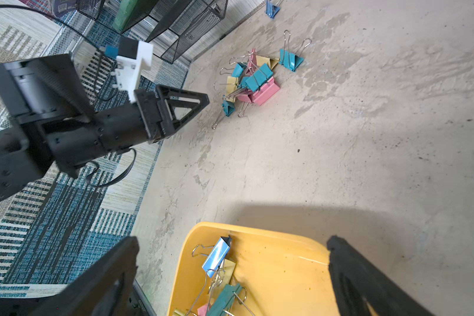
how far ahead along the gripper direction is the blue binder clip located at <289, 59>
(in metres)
roughly 0.312 metres
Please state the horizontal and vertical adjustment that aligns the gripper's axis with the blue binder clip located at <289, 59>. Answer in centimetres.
right by 9.9 centimetres and up by 4.5 centimetres
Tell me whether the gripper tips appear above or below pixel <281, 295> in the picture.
above
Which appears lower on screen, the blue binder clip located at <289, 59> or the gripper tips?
the gripper tips
